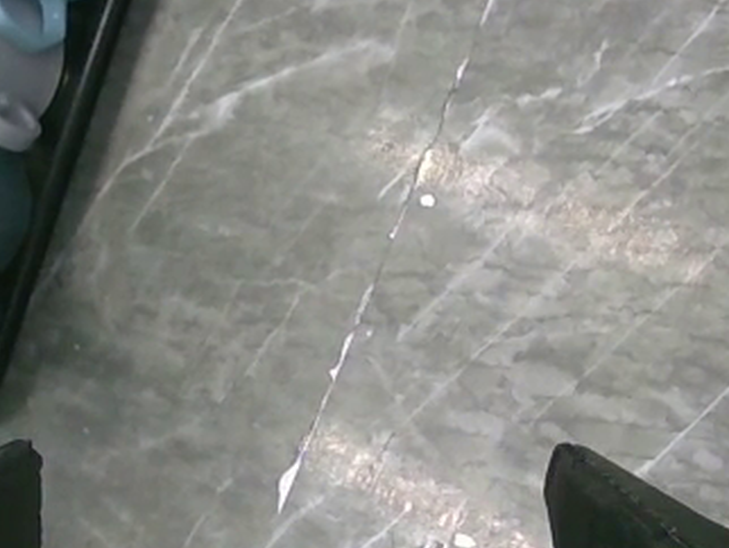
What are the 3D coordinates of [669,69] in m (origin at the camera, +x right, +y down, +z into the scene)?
(0.114, -0.076, 0.346)

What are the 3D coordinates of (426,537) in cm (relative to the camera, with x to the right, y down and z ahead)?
(2.6, 10.9, 36.3)

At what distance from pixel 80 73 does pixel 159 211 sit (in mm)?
97

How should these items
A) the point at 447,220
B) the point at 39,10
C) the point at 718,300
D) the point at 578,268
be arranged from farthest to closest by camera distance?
the point at 39,10 → the point at 447,220 → the point at 578,268 → the point at 718,300

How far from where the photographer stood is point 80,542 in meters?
0.450

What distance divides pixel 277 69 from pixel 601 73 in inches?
5.99

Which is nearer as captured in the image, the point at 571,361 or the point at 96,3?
the point at 571,361

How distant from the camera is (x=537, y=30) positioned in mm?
372

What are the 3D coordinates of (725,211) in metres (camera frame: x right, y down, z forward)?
(0.130, -0.022, 0.329)

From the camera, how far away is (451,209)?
37.9 cm

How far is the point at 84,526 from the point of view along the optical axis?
0.450 meters

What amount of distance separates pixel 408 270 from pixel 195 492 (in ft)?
0.492

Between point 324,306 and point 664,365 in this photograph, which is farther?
point 324,306

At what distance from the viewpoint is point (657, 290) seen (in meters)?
0.336

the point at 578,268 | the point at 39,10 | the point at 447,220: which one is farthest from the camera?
the point at 39,10

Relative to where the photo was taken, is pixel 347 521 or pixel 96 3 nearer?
pixel 347 521

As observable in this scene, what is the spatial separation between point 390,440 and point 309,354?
5.5 centimetres

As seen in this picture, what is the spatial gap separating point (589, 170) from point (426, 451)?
13.0 centimetres

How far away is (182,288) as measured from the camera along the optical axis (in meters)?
0.439

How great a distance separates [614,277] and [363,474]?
0.133 metres

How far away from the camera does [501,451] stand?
1.162 ft

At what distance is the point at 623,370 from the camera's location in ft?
1.107

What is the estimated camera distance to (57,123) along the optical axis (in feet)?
1.603
